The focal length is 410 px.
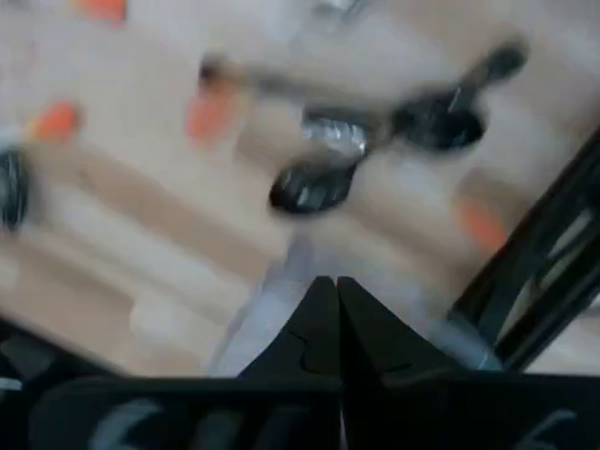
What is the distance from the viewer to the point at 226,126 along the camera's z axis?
0.954ft

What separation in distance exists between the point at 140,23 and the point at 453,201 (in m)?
0.256

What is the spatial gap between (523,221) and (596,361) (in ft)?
0.485

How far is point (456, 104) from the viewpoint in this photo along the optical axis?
11.11 inches

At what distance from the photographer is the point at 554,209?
0.291m

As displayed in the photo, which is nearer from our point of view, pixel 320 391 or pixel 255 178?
pixel 320 391

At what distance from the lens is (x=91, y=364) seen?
1.174 feet

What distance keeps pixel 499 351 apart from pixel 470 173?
0.149 metres

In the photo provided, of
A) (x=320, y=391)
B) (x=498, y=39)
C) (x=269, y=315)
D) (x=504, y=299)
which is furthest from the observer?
(x=269, y=315)

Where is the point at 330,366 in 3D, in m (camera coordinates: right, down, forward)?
(0.005, 0.023, 0.064)

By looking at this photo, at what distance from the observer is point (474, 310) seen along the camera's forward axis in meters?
0.315

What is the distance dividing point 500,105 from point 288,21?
0.517 ft

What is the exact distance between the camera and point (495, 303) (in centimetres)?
30.6

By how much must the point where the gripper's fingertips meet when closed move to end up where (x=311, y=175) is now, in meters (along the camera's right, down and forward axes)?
(0.000, -0.055, 0.186)

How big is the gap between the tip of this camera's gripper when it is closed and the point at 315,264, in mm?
215

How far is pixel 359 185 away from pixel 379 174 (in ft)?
0.055

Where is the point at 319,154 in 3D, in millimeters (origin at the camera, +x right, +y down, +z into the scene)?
(14, -51, 296)

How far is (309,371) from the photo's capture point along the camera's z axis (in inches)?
2.35

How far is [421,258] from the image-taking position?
0.321 meters

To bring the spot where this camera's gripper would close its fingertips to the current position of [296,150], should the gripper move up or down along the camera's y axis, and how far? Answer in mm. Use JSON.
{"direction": "up", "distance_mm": 73}

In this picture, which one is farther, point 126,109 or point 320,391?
point 126,109

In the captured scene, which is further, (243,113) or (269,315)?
(269,315)

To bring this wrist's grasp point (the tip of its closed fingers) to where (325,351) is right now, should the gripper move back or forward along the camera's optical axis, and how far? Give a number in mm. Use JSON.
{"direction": "back", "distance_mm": 42}

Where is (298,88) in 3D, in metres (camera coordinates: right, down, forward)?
(-0.001, -0.095, 0.282)

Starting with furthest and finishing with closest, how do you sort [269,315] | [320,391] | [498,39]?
[269,315], [498,39], [320,391]

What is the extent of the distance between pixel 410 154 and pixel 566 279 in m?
0.155

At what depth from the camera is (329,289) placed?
9.6cm
